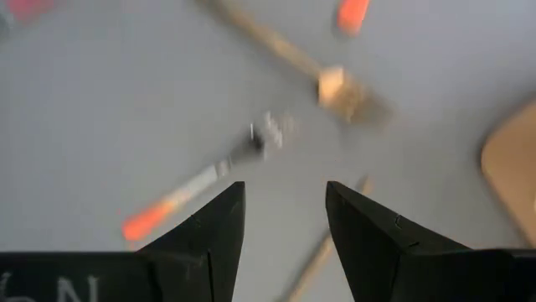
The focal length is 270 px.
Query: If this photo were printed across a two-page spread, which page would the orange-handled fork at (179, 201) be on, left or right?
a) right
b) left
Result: b) left
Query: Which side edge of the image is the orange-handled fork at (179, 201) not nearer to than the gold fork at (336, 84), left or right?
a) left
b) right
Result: b) right
